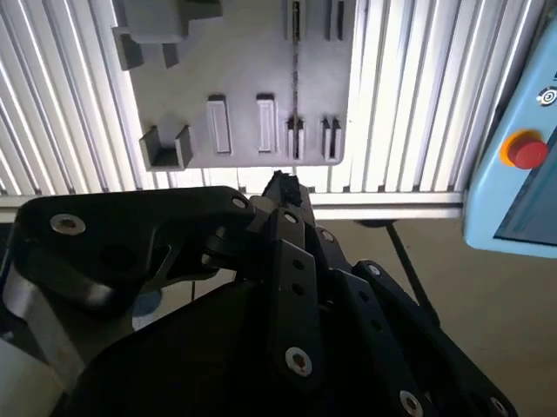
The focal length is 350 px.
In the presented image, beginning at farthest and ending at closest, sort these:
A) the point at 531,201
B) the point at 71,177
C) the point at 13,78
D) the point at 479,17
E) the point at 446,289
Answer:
the point at 446,289 → the point at 71,177 → the point at 531,201 → the point at 13,78 → the point at 479,17

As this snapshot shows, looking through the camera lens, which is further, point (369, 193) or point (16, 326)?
point (369, 193)

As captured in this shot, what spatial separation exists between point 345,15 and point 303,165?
0.478 ft

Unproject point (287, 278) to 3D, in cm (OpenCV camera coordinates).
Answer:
(0.2, 1.7, 8.4)

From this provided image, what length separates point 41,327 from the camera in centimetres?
6.4

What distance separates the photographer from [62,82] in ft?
1.095

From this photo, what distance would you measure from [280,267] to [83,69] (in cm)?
33.8

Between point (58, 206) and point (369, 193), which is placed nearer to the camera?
point (58, 206)

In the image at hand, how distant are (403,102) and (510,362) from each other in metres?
2.057

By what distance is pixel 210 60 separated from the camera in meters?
0.315

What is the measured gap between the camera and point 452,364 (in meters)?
0.083

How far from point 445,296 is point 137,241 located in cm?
173.2

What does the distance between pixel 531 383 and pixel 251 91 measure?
2.400 meters

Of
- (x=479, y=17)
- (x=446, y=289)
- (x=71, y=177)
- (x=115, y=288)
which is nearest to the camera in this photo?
(x=115, y=288)

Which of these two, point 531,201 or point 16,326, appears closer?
point 16,326

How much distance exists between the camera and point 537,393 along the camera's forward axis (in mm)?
1958

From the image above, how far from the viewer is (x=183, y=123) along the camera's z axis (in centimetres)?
34.7

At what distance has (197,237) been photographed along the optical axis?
9.9 centimetres

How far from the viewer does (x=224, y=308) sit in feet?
0.251

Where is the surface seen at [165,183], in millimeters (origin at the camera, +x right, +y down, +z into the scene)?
(-128, -28, 393)

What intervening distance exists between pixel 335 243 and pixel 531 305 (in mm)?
1915

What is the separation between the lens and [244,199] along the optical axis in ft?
0.373

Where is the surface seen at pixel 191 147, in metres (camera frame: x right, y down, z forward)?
(-0.089, -0.063, 0.359)
